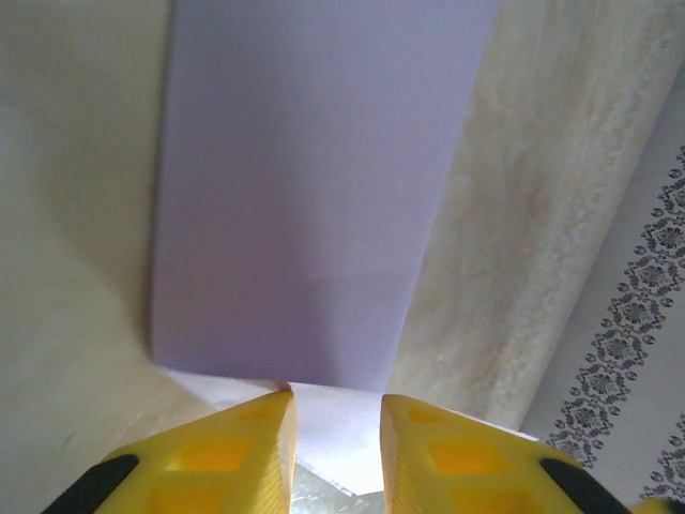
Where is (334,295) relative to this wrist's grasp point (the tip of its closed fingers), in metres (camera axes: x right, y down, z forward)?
(-0.001, -0.024, 0.028)

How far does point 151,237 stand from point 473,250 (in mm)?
157

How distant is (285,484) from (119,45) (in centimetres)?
7.7

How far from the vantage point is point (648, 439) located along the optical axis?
0.60 m

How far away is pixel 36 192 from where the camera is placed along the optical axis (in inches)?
2.24

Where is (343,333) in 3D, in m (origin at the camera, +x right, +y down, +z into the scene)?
(0.002, 0.023, 0.132)

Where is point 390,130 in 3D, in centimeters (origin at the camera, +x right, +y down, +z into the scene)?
(1.5, -3.5, 11.3)

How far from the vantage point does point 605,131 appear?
12.98 inches

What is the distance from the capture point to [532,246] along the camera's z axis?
278 millimetres

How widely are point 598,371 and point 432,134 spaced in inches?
25.99

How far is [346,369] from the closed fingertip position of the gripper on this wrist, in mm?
49

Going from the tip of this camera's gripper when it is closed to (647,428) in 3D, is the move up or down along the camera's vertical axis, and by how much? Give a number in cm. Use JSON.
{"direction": "down", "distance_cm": 20.7}

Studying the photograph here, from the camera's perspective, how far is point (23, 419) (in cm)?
6.6

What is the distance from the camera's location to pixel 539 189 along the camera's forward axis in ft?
0.80

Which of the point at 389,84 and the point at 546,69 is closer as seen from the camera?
the point at 389,84

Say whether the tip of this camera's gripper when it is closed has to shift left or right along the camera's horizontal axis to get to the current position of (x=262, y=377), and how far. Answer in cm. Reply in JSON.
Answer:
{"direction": "left", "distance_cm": 2.0}

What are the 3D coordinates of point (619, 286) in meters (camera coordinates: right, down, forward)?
(0.427, 0.039, 0.628)

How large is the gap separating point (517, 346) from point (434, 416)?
324 mm

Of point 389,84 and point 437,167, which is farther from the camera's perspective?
point 437,167

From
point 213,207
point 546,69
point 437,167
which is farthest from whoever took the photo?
point 546,69

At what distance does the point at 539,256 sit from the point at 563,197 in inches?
1.77

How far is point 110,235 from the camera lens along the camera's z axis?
0.07 meters

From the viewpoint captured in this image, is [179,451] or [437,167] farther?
[437,167]

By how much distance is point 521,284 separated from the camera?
0.29 m

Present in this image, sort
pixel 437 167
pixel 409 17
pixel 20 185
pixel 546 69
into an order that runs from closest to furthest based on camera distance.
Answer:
pixel 20 185 < pixel 409 17 < pixel 437 167 < pixel 546 69

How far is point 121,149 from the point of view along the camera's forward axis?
0.06m

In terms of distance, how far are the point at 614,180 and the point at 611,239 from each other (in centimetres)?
22.1
